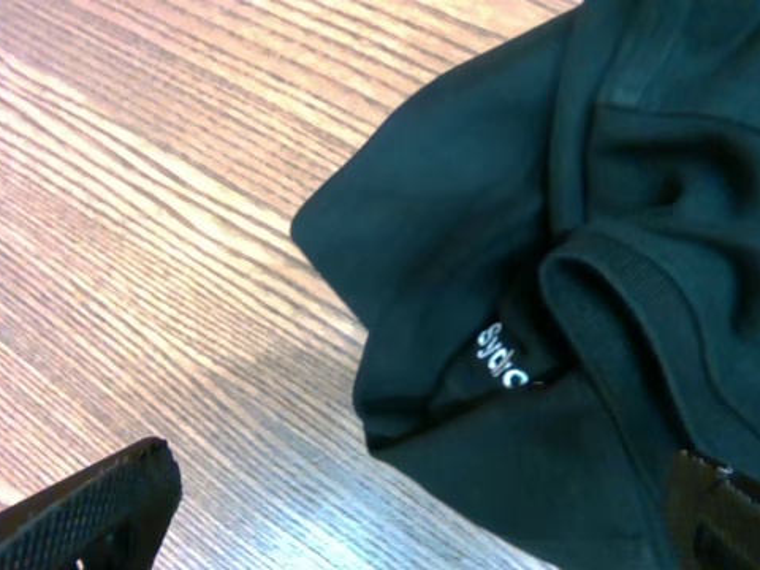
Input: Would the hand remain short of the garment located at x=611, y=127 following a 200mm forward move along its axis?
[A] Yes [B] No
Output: [B]
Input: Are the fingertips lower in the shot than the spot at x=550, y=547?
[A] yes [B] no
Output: [B]
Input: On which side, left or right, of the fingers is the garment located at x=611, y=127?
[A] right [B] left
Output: [A]
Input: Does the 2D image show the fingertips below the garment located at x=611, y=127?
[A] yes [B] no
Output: [A]
